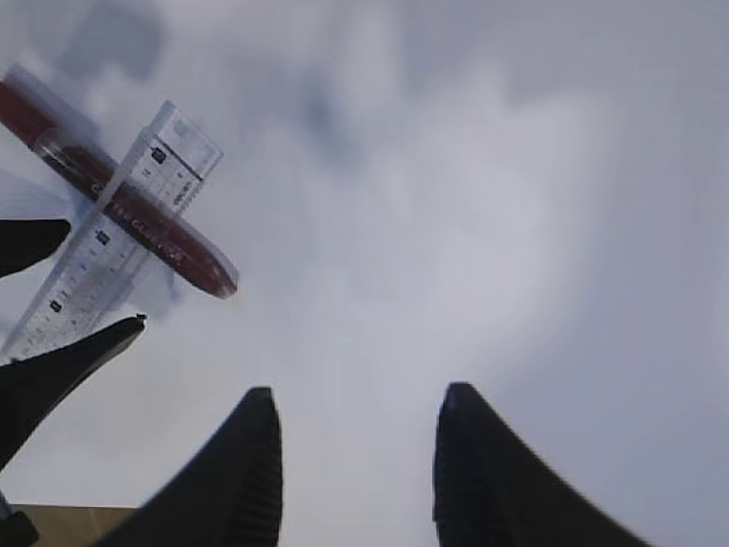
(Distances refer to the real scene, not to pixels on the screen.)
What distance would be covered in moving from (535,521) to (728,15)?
189 mm

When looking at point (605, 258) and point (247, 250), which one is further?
point (247, 250)

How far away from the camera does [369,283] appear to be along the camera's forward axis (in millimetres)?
268

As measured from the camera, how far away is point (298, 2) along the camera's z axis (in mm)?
236

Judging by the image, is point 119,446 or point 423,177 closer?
point 423,177

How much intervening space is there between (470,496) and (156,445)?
0.266 m

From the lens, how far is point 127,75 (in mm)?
264

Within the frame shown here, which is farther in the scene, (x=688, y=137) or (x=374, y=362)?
(x=374, y=362)

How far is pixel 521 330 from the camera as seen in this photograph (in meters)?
0.258

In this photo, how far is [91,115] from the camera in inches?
10.78

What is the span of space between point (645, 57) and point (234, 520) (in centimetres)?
19.5

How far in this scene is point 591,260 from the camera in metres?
0.242

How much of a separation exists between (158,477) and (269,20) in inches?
8.76

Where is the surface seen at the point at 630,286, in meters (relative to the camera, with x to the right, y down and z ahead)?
(0.094, 0.005, 0.241)

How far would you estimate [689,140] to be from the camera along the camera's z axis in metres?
0.220

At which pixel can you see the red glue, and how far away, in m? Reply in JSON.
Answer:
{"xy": [180, 254], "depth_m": 0.273}

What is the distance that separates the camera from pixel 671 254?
234 mm

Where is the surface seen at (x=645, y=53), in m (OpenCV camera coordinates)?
(0.088, -0.069, 0.214)
